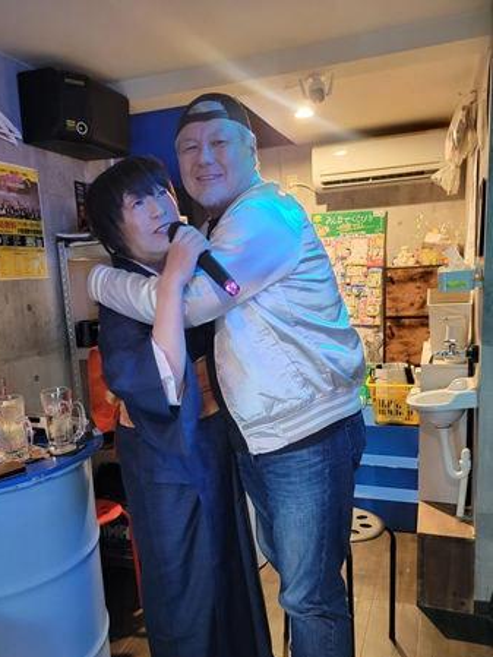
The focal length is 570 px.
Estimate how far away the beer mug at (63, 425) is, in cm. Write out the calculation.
Edge pixels: (59, 387), (69, 453)
Actual size ≈ 18.0 cm
Size in the image = √((69 − 59)² + (453 − 387)²) = 67 px
Distance from the camera = focal length × actual size / size in the image = 570 × 18.0 / 67 = 153.1 cm
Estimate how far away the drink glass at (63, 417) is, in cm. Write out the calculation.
Edge pixels: (59, 387), (69, 453)
Actual size ≈ 18.0 cm
Size in the image = √((69 − 59)² + (453 − 387)²) = 67 px
Distance from the camera = focal length × actual size / size in the image = 570 × 18.0 / 67 = 153.1 cm
